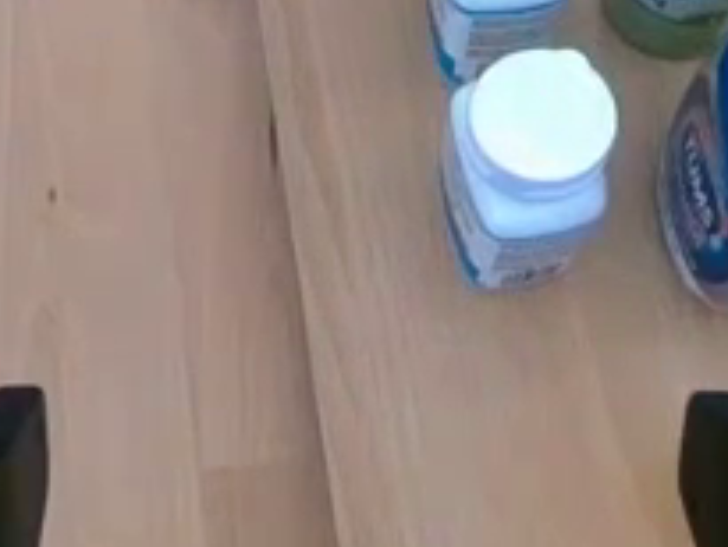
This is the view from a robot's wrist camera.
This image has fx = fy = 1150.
**Question:** Find the real distance, not the image one, between the surface at (378,76) and the surface at (239,285). Give it in centimeters. Digits only.
**Answer:** 9.3

**Question:** What distance separates the surface at (378,76) from the camera (centimeters)? Digits only.
**Answer:** 41.0

**Question:** How far is the surface at (669,392) from where the picture was taken (centimeters)? Digits only.
**Answer:** 37.8

**Question:** Which object, the surface at (548,509) or the surface at (147,317), has more distance to the camera?
**Answer:** surface at (147,317)

**Question:** Give me the depth of the surface at (584,467). Give it in centimeters. Digits only.
**Answer:** 37.1

**Question:** Could you tell me how far apart the surface at (584,467) and the surface at (147,317) really are (centimeters)? Digits only.
**Answer:** 16.7

**Question:** how far is it the surface at (669,392) to the surface at (548,509)
Give it in centimeters. Digits only.
**Answer:** 5.5

